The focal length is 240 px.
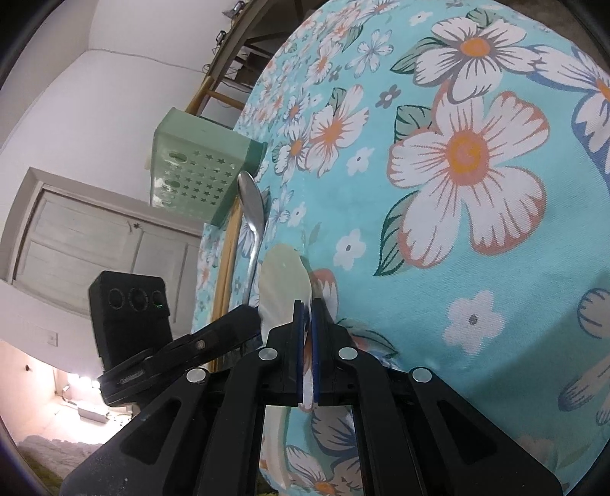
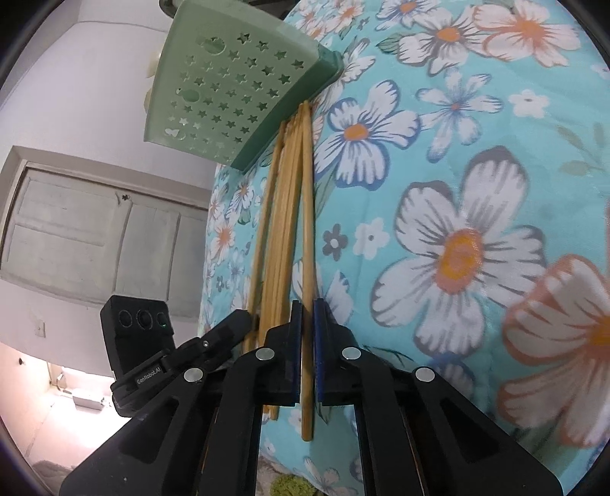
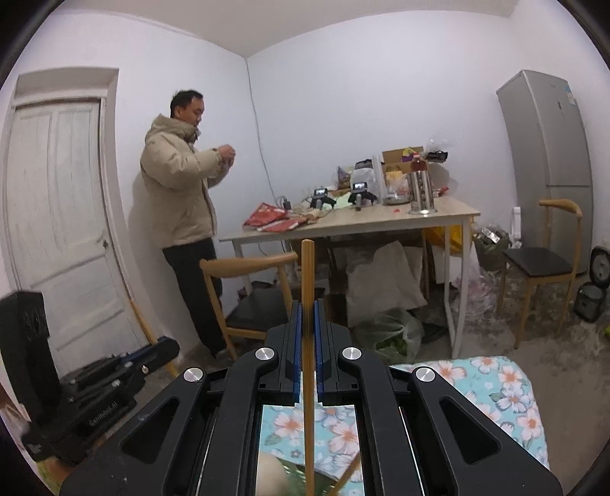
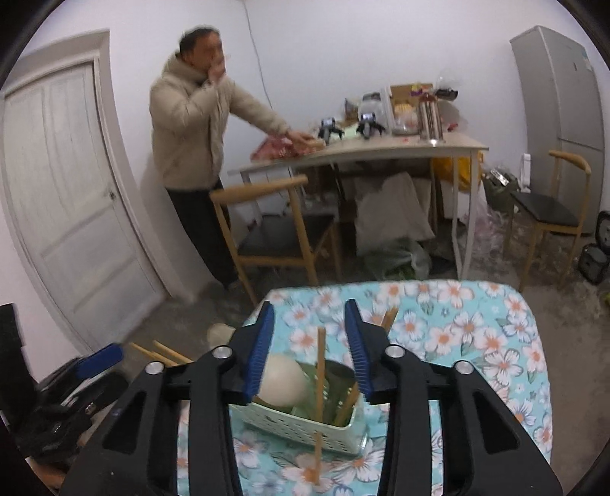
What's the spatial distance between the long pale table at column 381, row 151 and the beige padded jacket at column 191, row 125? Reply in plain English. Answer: Between the long pale table at column 381, row 151 and the beige padded jacket at column 191, row 125, the distance is 784 mm.
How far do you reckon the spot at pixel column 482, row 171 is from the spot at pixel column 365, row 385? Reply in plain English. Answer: The vector from the spot at pixel column 482, row 171 to the spot at pixel column 365, row 385 has a length of 2156 mm.
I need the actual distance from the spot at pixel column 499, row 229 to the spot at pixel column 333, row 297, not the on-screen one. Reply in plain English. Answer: The vector from the spot at pixel column 499, row 229 to the spot at pixel column 333, row 297 has a length of 1372 mm.
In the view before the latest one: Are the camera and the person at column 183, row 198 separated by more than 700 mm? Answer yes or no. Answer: yes
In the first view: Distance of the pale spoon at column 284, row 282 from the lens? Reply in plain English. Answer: The camera is separated from the pale spoon at column 284, row 282 by 138 mm.
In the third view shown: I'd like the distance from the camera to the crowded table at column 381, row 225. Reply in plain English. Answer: From where the picture was taken, the crowded table at column 381, row 225 is about 857 mm away.
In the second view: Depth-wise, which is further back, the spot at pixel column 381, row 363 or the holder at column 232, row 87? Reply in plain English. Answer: Measured from the camera, the farther of the spot at pixel column 381, row 363 and the holder at column 232, row 87 is the holder at column 232, row 87.
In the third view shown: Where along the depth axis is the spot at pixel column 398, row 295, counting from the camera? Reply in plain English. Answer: The spot at pixel column 398, row 295 has a depth from the camera of 1397 mm.
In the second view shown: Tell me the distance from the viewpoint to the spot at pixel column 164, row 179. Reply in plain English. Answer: The distance from the camera to the spot at pixel column 164, row 179 is 1242 mm.
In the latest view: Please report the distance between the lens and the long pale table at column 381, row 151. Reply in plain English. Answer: The scene depth at the long pale table at column 381, row 151 is 814 mm.
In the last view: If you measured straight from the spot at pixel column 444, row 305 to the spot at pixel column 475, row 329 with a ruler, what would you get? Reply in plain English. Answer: A string stretched from the spot at pixel column 444, row 305 to the spot at pixel column 475, row 329 would measure 78 mm.
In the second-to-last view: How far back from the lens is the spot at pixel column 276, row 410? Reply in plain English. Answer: The depth of the spot at pixel column 276, row 410 is 365 mm.
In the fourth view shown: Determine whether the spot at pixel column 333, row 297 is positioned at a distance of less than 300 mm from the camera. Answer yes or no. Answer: no
